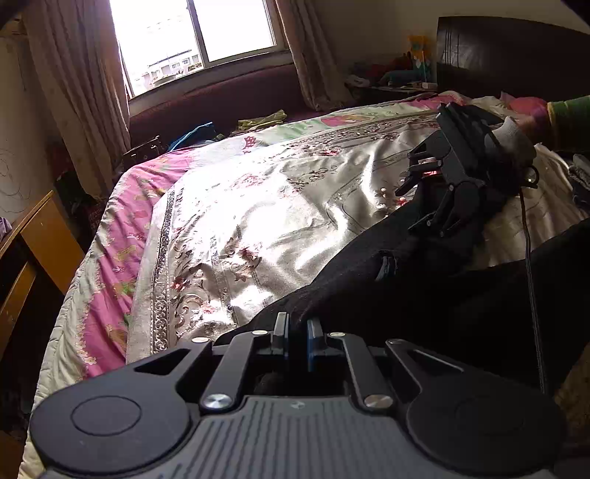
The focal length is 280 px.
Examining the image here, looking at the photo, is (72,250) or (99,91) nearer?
(72,250)

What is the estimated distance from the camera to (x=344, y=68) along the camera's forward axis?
6.232 feet

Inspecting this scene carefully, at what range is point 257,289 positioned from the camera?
37.3 centimetres

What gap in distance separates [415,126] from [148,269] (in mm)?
896

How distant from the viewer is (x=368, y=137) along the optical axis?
79.2cm

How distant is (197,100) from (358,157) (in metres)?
1.632

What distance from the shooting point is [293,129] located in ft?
3.300

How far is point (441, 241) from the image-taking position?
33.3cm

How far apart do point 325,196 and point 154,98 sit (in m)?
1.974

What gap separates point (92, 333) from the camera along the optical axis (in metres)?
0.355

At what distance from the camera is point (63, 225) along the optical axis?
3.007 ft

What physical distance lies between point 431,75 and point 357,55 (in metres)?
0.751

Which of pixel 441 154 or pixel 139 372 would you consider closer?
pixel 139 372

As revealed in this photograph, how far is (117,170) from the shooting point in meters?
1.560

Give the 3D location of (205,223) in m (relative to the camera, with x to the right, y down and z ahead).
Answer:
(-0.187, -0.068, 0.545)

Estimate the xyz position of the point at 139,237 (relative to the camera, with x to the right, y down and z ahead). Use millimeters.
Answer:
(-383, -46, 596)

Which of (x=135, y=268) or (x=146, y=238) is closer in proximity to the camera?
(x=135, y=268)

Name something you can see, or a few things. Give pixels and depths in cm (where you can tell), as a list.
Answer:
- shiny silver-beige bedspread (266, 221): 49.9 cm
- black pants (424, 295)
